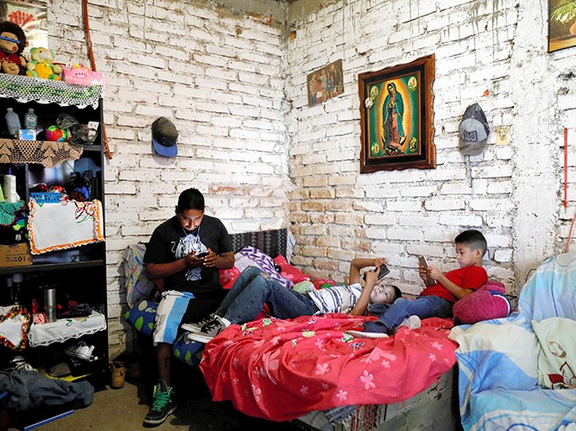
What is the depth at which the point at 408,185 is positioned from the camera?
3437 mm

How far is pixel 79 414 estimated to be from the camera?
2.66m

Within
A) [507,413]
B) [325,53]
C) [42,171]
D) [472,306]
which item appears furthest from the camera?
[325,53]

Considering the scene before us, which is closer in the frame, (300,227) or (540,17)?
(540,17)

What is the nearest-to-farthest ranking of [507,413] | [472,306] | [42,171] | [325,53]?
[507,413] < [472,306] < [42,171] < [325,53]

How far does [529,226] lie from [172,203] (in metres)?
2.75

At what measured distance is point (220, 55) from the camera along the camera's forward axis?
161 inches

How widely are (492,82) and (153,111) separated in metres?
2.64

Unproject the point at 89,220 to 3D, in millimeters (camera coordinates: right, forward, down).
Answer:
(-1370, 2961, 33)

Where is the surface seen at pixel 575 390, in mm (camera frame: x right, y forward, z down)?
(1301, 1985, 792)

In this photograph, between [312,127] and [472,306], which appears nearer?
[472,306]

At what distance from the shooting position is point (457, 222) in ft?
10.3

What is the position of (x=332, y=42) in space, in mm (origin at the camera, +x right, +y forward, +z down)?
(416, 4024, -1606)

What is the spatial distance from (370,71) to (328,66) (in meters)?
0.52

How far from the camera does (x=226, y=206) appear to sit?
13.5ft

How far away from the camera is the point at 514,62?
282 centimetres

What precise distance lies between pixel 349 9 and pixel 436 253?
2.28 metres

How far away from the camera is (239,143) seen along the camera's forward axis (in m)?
4.22

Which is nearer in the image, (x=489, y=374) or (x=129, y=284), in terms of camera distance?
(x=489, y=374)

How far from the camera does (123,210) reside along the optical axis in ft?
11.6

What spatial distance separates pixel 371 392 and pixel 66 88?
8.66 feet

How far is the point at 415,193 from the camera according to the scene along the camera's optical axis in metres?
3.38

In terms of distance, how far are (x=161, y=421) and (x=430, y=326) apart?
1657mm
